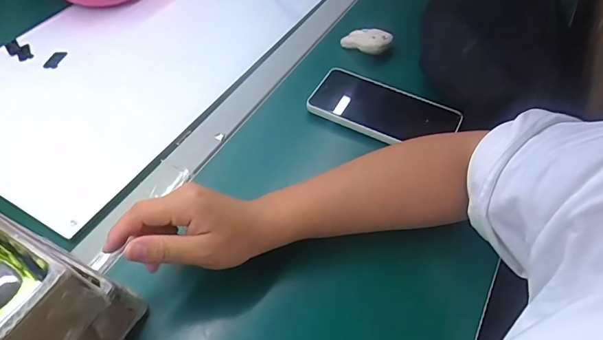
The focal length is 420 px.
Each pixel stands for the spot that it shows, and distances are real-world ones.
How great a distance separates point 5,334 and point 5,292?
0.06 m

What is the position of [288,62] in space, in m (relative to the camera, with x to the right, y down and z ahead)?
(-0.023, -0.195, 0.758)

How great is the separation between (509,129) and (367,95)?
211 millimetres

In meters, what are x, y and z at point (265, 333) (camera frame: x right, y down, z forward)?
(-0.029, 0.131, 0.337)

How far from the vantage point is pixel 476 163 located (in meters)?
0.33

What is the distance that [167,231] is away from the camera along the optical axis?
31.2cm

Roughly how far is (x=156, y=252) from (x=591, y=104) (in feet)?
1.74

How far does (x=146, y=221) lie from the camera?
0.992 ft

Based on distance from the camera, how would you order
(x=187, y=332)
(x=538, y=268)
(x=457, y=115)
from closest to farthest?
(x=538, y=268) < (x=187, y=332) < (x=457, y=115)

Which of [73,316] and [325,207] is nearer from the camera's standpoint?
[73,316]

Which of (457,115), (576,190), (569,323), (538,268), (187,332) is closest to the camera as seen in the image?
(569,323)

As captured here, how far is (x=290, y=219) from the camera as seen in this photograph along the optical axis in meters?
0.35

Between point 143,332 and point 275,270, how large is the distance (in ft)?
0.39

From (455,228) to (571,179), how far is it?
0.427 ft

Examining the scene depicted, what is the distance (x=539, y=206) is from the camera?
279 mm

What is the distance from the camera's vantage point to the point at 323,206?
1.162ft

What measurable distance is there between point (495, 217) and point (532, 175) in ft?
0.17

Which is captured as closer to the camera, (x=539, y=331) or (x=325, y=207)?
(x=539, y=331)

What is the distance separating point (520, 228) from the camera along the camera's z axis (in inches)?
11.90

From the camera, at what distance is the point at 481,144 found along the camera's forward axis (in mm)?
338

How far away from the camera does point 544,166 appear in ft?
0.92

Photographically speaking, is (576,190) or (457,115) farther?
(457,115)

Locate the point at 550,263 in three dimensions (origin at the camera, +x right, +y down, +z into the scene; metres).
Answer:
(0.164, 0.061, 0.276)
